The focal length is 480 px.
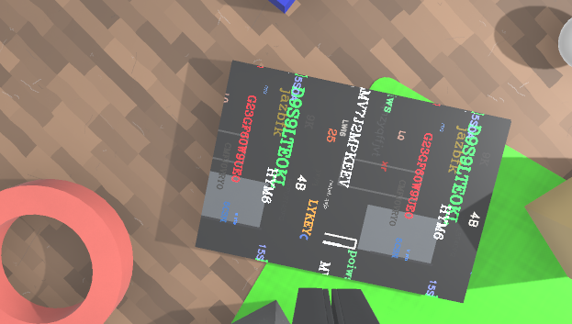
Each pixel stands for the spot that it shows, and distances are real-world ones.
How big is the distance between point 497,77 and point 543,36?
0.134 feet

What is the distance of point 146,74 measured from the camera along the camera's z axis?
1.080 feet

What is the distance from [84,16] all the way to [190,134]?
0.352ft

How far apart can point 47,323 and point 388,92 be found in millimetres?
281

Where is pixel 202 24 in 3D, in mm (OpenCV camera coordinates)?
(-57, -94, 325)

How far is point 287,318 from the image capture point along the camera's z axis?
0.353 m

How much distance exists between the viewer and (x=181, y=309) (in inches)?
13.90

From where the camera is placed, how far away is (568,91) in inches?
13.03

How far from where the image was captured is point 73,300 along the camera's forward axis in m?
0.352

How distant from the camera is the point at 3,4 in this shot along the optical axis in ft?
1.058

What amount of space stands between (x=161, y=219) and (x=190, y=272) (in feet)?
0.143

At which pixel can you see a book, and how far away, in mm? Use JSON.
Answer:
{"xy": [350, 182], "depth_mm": 320}

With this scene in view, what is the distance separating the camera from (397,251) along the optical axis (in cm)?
32.7

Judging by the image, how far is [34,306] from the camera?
350 mm

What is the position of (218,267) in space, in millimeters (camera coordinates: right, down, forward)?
(-49, 76, 349)
